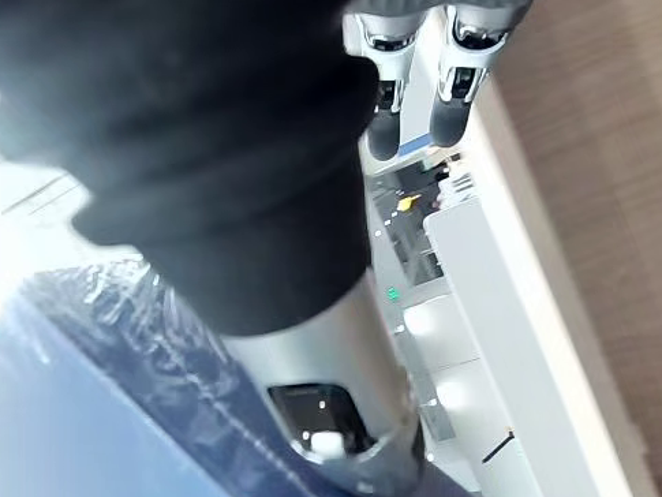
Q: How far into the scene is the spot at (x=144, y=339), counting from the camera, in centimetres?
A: 10.6 cm
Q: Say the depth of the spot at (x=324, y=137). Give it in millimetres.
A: 59 mm
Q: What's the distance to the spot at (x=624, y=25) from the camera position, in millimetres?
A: 235 mm
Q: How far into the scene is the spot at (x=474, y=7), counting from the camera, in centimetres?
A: 11.2 cm
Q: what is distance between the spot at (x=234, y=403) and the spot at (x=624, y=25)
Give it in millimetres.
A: 290 mm
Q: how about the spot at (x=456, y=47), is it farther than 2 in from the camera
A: Yes
